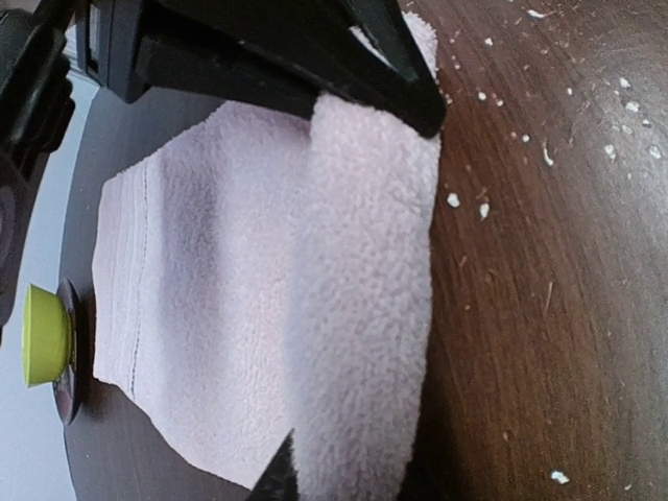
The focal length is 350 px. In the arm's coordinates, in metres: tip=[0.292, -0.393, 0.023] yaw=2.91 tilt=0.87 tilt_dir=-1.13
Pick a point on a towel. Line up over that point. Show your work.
Towel: pixel (263, 277)
Going straight down, the gripper lands at: (365, 435)
Offset right in the picture ≈ -0.031 m
Offset up in the picture ≈ 0.051 m
Picture right, in the arm's axes = (cos(yaw), sin(yaw)) = (cos(2.91), sin(2.91)) = (-0.973, 0.230)
Picture up, in the arm's axes = (-sin(yaw), cos(yaw)) = (-0.230, -0.973)
Move = offset right × picture right + offset up × picture up = -0.031 × (-0.973, 0.230) + 0.051 × (-0.230, -0.973) = (0.018, -0.057) m
Target = tip + move = (0.292, -0.393) + (0.018, -0.057) = (0.310, -0.450) m
Length of the move = √(0.018² + (-0.057)²) = 0.060 m
Lined up to begin with (within 0.02 m)? 0.060 ≥ 0.02, so no
